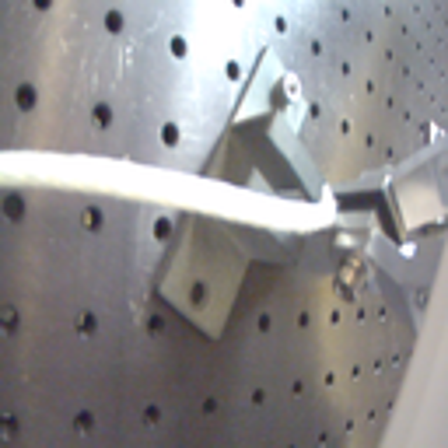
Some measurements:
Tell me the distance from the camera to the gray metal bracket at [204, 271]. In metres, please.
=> 0.129 metres
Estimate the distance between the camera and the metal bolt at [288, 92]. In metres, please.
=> 0.146 metres
